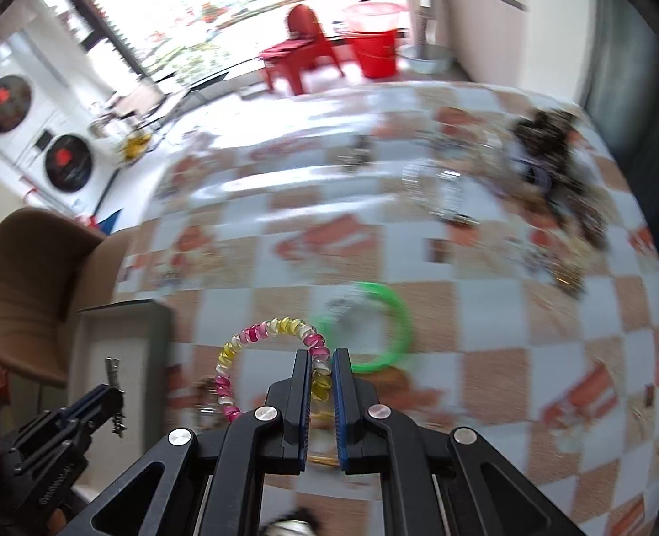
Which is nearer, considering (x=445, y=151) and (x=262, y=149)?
(x=445, y=151)

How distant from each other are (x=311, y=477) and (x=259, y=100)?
1.963 m

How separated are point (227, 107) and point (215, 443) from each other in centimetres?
212.8

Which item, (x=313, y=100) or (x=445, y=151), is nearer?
(x=445, y=151)

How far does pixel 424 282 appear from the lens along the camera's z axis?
0.240m

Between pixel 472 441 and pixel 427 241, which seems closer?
pixel 472 441

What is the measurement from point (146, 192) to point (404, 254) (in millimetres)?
1829

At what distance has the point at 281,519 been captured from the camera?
0.557 feet

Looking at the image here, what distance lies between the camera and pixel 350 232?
282mm

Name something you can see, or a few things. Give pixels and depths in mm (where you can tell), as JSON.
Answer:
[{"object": "box", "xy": [121, 337], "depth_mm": 294}, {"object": "leopard scrunchie", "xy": [551, 136]}, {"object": "green bangle", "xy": [384, 328]}, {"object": "silver chain", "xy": [437, 191]}]

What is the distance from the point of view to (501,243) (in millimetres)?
236

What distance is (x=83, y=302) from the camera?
0.552 metres

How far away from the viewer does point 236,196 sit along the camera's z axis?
351mm

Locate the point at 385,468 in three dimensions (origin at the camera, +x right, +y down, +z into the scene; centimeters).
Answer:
(1.5, 5.2, 5.9)

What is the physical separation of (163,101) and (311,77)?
1.144 metres

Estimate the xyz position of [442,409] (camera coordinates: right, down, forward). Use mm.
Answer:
(91, 110, 190)

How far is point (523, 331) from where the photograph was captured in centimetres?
19.7

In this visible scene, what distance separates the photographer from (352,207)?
11.62 inches
